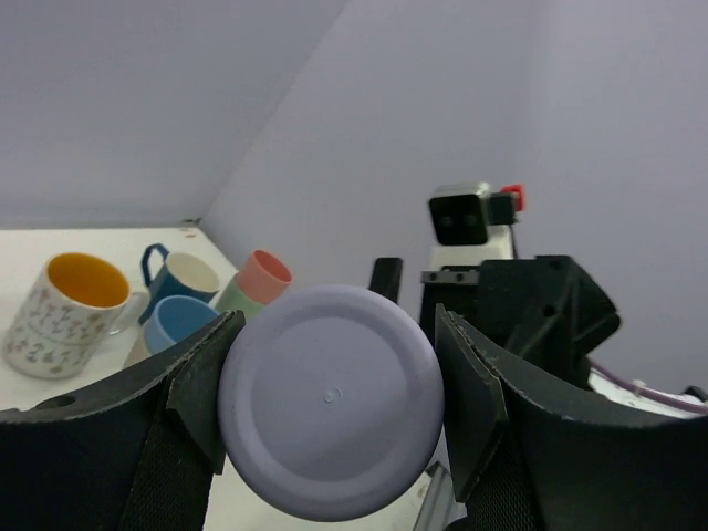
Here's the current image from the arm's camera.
Can the hand, opened 50 millimetres, get around the beige cup seen at (55, 323)?
(1) No (2) Yes
1
What's the as-the-crow-flies distance from the beige cup seen at (55, 323) to the light blue cup seen at (178, 315)?
(1) 115 millimetres (2) 67 millimetres
1
